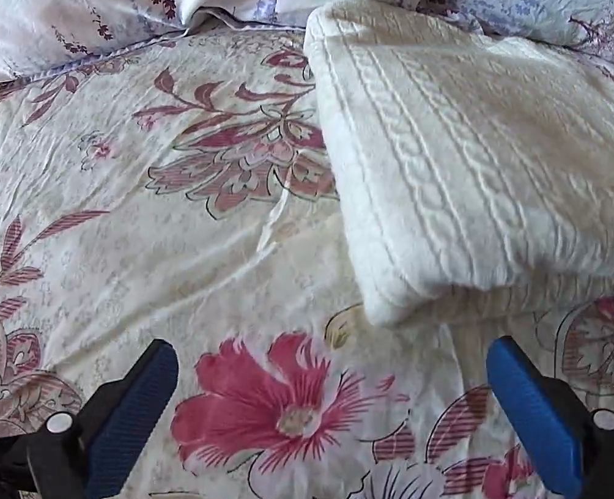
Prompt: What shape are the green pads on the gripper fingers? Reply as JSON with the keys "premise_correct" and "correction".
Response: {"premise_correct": false, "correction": "The pads on the gripper fingers are blue, not green, and they look elongated with rounded tips."}

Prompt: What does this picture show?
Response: A folded cream cable-knit item lies on a bed covering printed with pink and reddish flowers, with two blue-padded gripper fingers at the bottom edge.

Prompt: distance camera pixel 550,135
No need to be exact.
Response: 13 cm

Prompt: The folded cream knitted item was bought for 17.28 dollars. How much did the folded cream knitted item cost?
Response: The folded cream knitted item cost 17.28 dollars.

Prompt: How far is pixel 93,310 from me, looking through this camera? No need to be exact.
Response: 14 cm

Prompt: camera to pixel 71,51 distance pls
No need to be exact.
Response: 25 cm

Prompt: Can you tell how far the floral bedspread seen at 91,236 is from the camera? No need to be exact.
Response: 16 cm

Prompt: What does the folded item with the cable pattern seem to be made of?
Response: Knitted yarn

